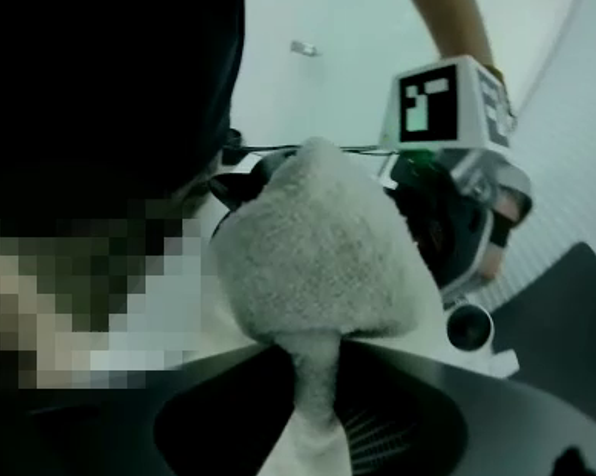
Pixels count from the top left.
Prompt: What is the depth value of the surface at x=414, y=74? Measure in inches.
Response: 5.1 inches.

Prompt: I'd like the distance from the camera to the surface at x=270, y=126. Measure in inches.
Response: 66.1 inches.

Prompt: depth from camera for the surface at x=449, y=239
Measure in inches.
Response: 5.7 inches.

Prompt: Which one's nearer, the surface at x=512, y=242 or the surface at x=454, y=88?
Response: The surface at x=454, y=88.

